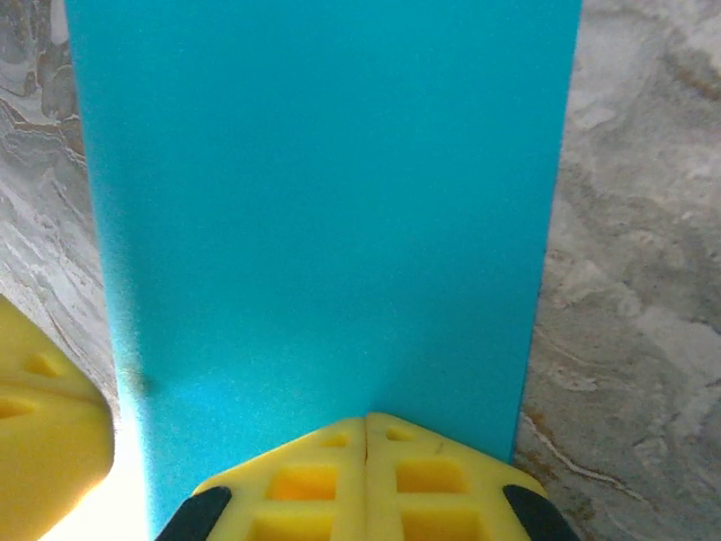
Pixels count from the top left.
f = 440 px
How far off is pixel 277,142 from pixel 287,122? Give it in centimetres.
0.5 cm.
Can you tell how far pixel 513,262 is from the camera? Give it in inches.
2.8 in.
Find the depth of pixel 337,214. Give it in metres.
0.086 m.
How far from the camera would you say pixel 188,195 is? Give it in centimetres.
11.0 cm.
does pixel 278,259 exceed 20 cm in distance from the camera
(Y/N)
N.
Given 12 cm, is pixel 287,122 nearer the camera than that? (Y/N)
Y.
